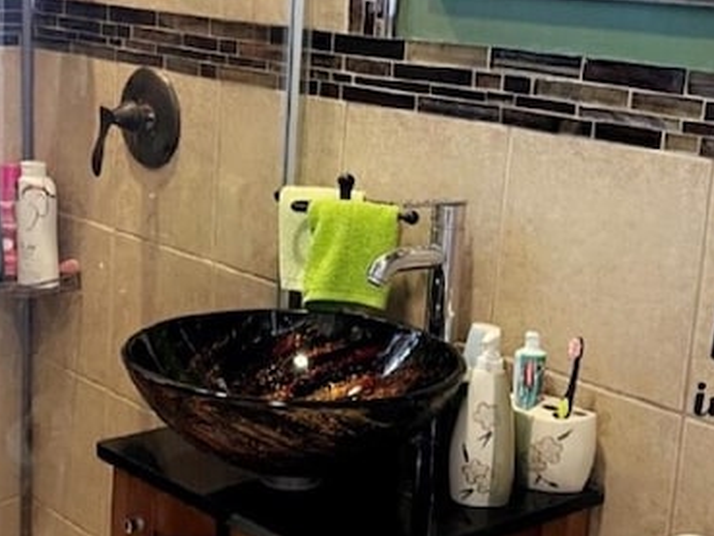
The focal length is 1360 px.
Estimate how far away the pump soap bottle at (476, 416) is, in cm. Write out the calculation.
Edge pixels: (481, 325), (481, 509)
True span across the line of sight ~ 23.3 cm
Apparent span = 509 - 325 = 184 px
Depth = focal length * true span / apparent span = 1360 * 23.3 / 184 = 172.2 cm
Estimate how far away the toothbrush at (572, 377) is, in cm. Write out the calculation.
Edge pixels: (578, 337), (566, 418)
True span across the line of sight ~ 10.8 cm
Apparent span = sqrt((578 - 566)**2 + (418 - 337)**2) = 82 px
Depth = focal length * true span / apparent span = 1360 * 10.8 / 82 = 179.1 cm
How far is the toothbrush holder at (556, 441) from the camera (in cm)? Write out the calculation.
Edge pixels: (557, 399), (557, 495)
True span across the line of sight ~ 12.5 cm
Apparent span = 495 - 399 = 96 px
Depth = focal length * true span / apparent span = 1360 * 12.5 / 96 = 177.1 cm
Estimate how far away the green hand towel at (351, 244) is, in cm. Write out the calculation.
Edge pixels: (357, 193), (357, 305)
True span across the line of sight ~ 16.4 cm
Apparent span = 305 - 193 = 112 px
Depth = focal length * true span / apparent span = 1360 * 16.4 / 112 = 199.1 cm
